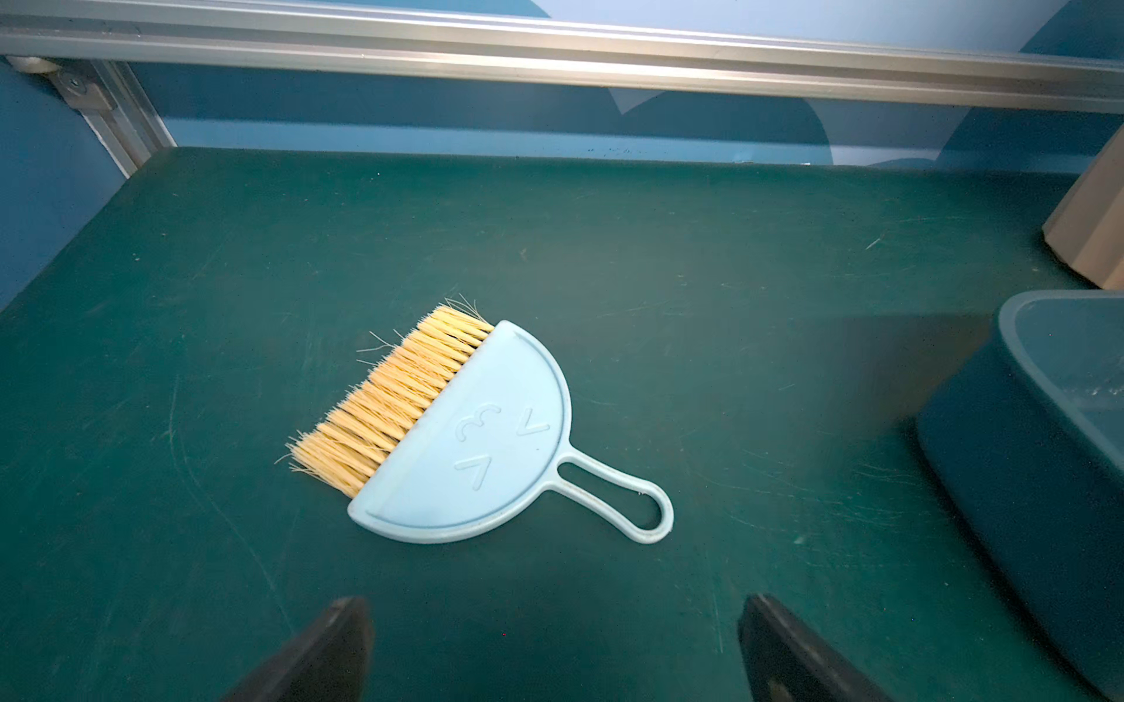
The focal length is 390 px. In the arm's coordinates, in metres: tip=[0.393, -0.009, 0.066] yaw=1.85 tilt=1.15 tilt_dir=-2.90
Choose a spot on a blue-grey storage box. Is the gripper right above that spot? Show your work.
Blue-grey storage box: pixel (1020, 427)
Where the gripper would land: (545, 634)
Error right in the image ≈ 0.173 m
Error up in the image ≈ 0.055 m
Image right, in the arm's axes = (cos(yaw), sin(yaw)) = (cos(1.85), sin(1.85)) = (-0.276, 0.961)
Image up, in the arm's axes = (-sin(yaw), cos(yaw)) = (-0.961, -0.276)
Move = error right × image right + error up × image up = 0.173 × (-0.276, 0.961) + 0.055 × (-0.961, -0.276) = (-0.101, 0.151) m
New position = tip + move = (0.393, -0.009) + (-0.101, 0.151) = (0.292, 0.142) m
Distance to move = √((-0.101)² + 0.151²) = 0.182 m
Lined up (within 0.02 m)? 0.182 ≥ 0.02, so no
